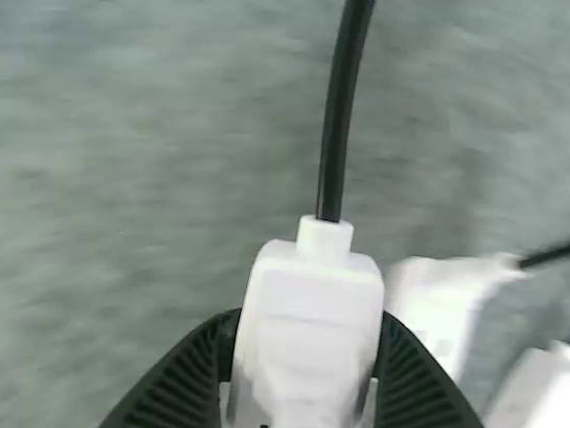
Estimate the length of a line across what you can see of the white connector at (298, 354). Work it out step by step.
Actual size ≈ 3.3 cm
Edge pixels: (235, 344), (371, 367)
Size in the image = √((371 - 235)² + (367 - 344)²) = 138 px
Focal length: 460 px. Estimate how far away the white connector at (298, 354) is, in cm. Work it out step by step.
Distance from the camera = focal length × actual size / size in the image = 460 × 3.3 / 138 = 11.0 cm
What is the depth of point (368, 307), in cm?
11.5
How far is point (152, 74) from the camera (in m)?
0.18
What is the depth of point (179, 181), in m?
0.19
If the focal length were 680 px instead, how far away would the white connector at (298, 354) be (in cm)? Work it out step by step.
Distance from the camera = focal length × actual size / size in the image = 680 × 3.3 / 138 = 16.3 cm
